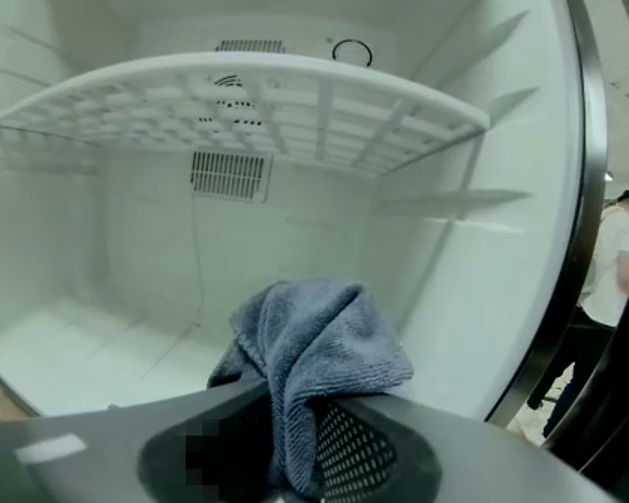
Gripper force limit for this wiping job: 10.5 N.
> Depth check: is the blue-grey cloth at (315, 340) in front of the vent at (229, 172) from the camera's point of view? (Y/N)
Y.
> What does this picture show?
It shows the white interior of a fridge or freezer with a grid shelf and vents, seen from behind a gripper holding a folded cloth, with a person partly visible at the right.
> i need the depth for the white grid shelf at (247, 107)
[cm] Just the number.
12
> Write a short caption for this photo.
A gripper holds a cloth inside an empty fridge.
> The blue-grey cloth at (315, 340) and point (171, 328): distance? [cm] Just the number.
21
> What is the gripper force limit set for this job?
10.5 N
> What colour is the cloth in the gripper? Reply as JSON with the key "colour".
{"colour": "blue-grey"}
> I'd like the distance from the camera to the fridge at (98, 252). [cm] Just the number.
24
